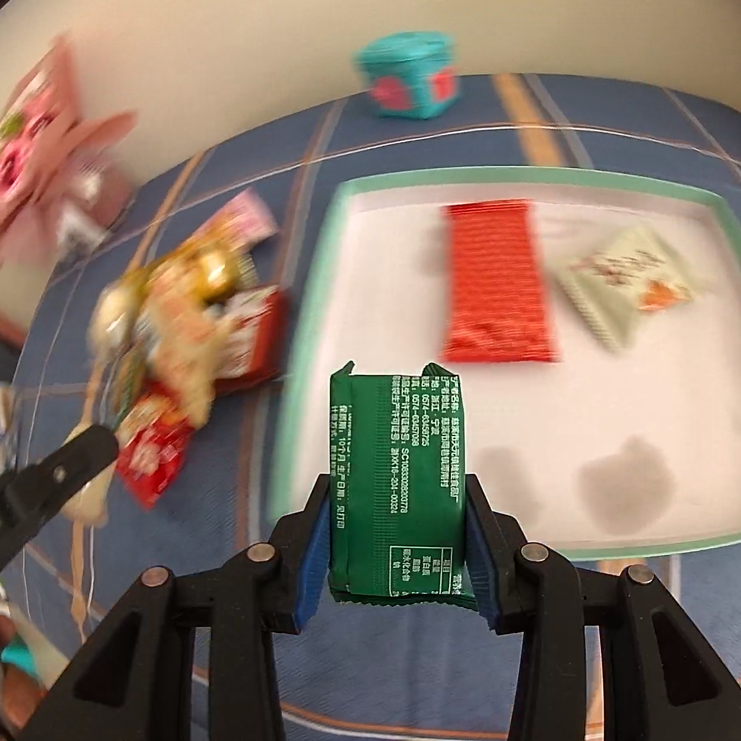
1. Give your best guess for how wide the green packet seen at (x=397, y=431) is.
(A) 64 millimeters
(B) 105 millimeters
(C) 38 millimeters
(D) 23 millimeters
C
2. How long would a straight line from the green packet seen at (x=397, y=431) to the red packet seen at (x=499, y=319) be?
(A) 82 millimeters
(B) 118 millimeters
B
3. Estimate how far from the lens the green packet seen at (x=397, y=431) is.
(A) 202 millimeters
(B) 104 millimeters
B
